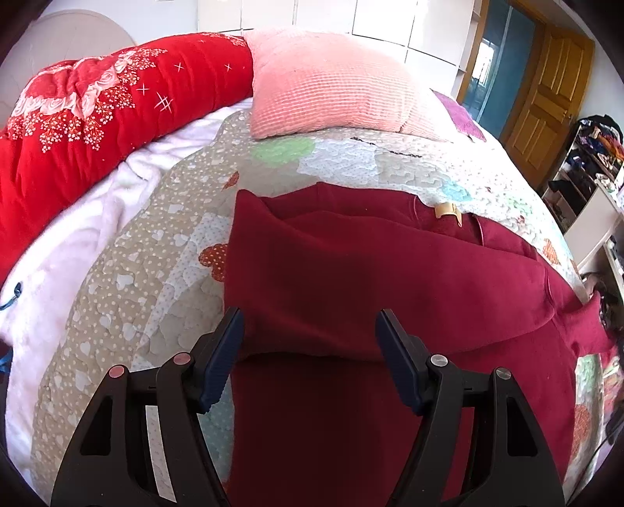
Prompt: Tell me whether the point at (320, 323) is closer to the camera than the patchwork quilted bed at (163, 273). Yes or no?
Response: Yes

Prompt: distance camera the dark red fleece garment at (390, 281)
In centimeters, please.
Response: Approximately 17.0 centimeters

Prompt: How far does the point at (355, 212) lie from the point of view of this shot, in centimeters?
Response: Approximately 22.6 centimeters

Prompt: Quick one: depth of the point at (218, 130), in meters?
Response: Approximately 0.325 meters

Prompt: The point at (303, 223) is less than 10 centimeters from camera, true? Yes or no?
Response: No

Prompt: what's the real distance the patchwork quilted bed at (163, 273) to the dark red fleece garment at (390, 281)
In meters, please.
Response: Approximately 0.184 meters

